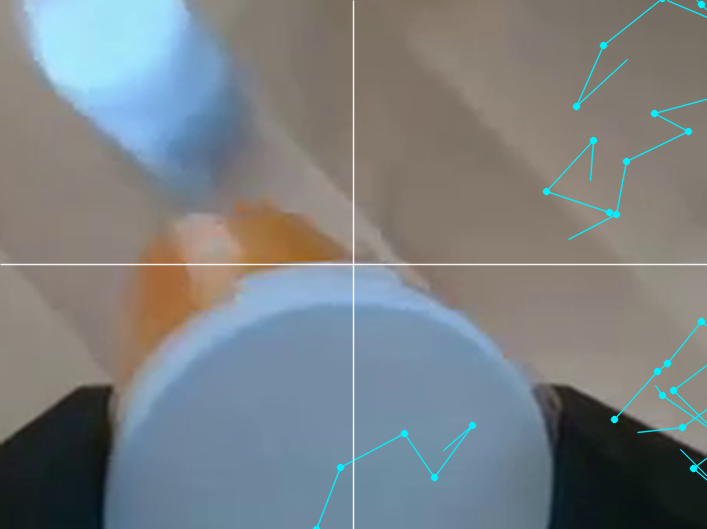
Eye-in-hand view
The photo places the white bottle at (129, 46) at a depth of 23 cm.
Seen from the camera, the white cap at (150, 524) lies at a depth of 9 cm.
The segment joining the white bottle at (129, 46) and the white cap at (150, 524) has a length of 16 cm.
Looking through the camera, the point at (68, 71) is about 23 cm away.
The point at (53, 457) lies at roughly 8 cm from the camera.
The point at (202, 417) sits 9 cm from the camera.
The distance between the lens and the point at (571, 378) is 30 cm.
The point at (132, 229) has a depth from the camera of 31 cm.
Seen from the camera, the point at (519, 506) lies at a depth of 10 cm.
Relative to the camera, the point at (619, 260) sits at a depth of 31 cm.
